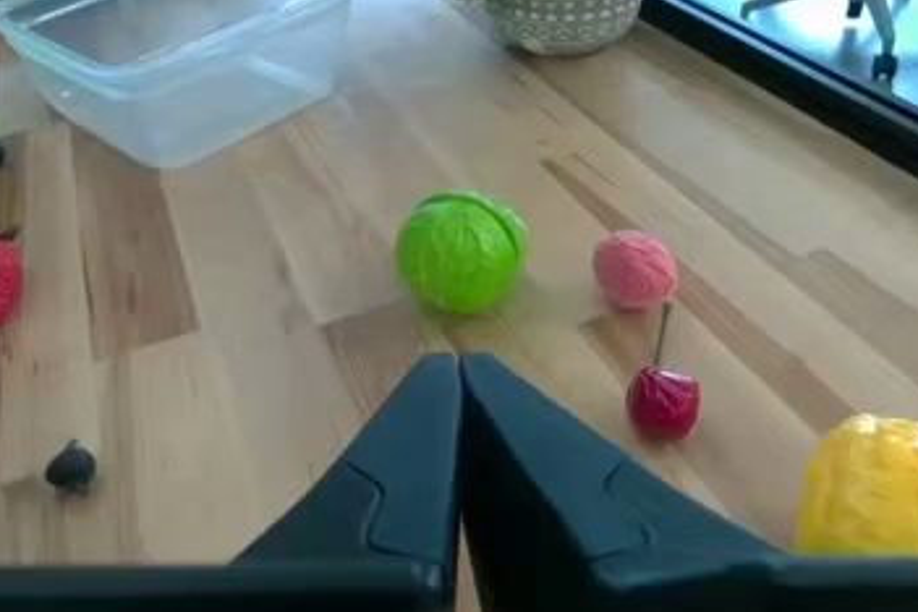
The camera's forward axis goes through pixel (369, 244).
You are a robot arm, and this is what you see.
Taking the camera as the origin, where is the yellow lemon? Express it as x, y, z in inches along x right, y down, z forward. (5.0, 2.3, 8.1)
